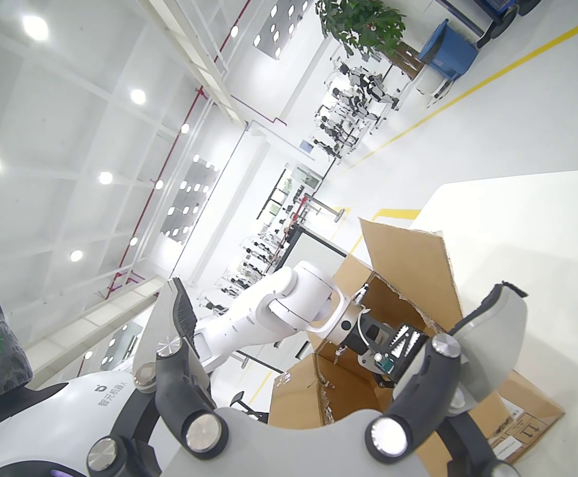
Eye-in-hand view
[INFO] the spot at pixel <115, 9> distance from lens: 2.481 metres
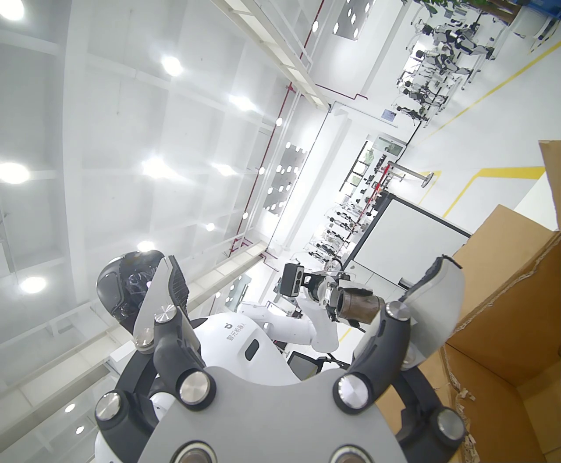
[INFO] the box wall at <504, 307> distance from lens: 0.268 metres
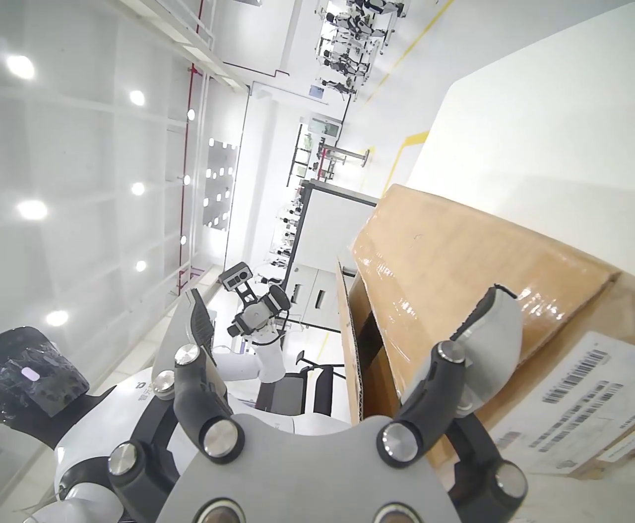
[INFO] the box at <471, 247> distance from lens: 0.144 metres
